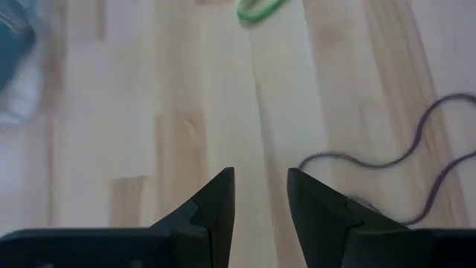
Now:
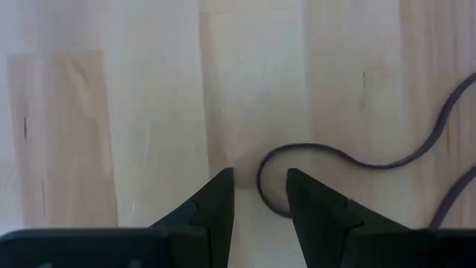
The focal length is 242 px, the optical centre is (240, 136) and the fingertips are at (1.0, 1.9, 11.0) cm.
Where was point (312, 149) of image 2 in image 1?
[332, 157]
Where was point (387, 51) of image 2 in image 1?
[373, 92]
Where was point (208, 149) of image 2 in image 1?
[265, 162]
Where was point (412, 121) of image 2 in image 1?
[398, 135]
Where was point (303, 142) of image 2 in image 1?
[325, 152]
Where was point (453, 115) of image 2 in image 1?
[427, 129]
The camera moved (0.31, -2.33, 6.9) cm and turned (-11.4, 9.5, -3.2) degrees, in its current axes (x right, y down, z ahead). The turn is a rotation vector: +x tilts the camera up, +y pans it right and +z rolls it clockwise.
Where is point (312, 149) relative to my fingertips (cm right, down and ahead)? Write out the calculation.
Match in image 1: (332, 157)
Lens distortion: small
With the camera's turn undone = (332, 157) rotated by (11.4, -9.5, 3.2) degrees = (288, 113)
Shift in y = 113 - 149 = -36 px
Pixels from centre = 113 - 136 = -23 px
Depth = (focal length * move down - pixels from centre * move ahead) / shift = (242 * (-2.33) - (-23) * 6.9) / (-36) = (-563.86 - (-158.7)) / (-36) = -405.16 / (-36) = 11.3 cm
Right of the camera = (x - centre x) * depth / focal length = (312 - 240) * 11.3 / 242 = 3.4 cm
Down from the camera = (y - centre y) * depth / focal length = (149 - 136) * 11.3 / 242 = 0.6 cm
From the fingertips = (right, down, depth) - fingertips = (3.4, 0.6, 11.3) - (1.0, 1.9, 11.0) = (2.4, -1.3, 0.3) cm
Would closing now pinch that exact spot? maybe
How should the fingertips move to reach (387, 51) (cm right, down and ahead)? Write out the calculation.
Match in image 1: (373, 92)
Lens distortion: small
With the camera's turn undone = (373, 92) rotated by (11.4, -9.5, 3.2) degrees = (333, 51)
Shift in x = 333 - 387 = -54 px
Pixels from centre = 333 - 240 = 93 px
Depth = (focal length * move right - pixels from centre * move ahead) / shift = (242 * 0.31 - 93 * 6.9) / (-54) = (75.02 - 641.7) / (-54) = -566.68 / (-54) = 10.5 cm
Right of the camera = (x - centre x) * depth / focal length = (387 - 240) * 10.5 / 242 = 6.4 cm
Down from the camera = (y - centre y) * depth / focal length = (51 - 136) * 10.5 / 242 = -3.7 cm
From the fingertips = (right, down, depth) - fingertips = (6.4, -3.7, 10.5) - (1.0, 1.9, 11.0) = (5.4, -5.6, -0.5) cm
Would closing now pinch that exact spot? no
